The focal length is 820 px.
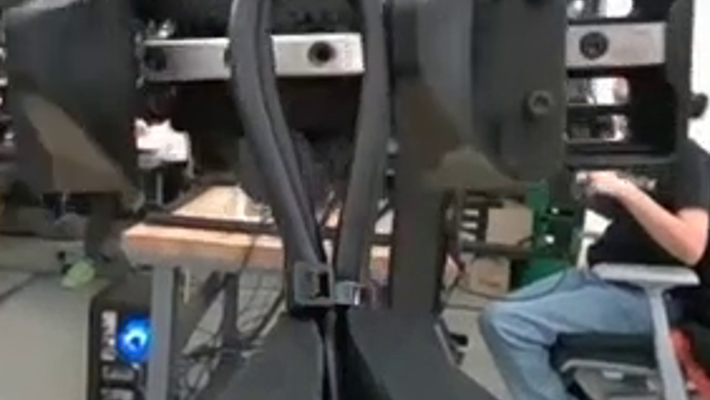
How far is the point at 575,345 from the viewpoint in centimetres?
236.5

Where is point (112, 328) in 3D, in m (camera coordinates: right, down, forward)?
(-0.778, 0.411, 2.529)

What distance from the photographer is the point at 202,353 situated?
283.6cm

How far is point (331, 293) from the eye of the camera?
0.335 feet

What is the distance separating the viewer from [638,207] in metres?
2.267

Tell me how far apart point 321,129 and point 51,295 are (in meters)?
4.356

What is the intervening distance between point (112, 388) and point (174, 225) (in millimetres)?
826

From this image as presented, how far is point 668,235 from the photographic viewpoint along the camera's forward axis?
2.224 metres

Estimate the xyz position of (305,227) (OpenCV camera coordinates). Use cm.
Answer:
(-0.7, 0.4, 10.5)

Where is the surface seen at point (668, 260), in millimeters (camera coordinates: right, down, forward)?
(822, 162, 2282)

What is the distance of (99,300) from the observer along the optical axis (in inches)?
101.27

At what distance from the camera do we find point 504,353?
95.42 inches

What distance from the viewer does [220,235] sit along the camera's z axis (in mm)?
1937

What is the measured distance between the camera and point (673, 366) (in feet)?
7.241

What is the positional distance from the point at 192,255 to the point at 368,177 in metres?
1.777
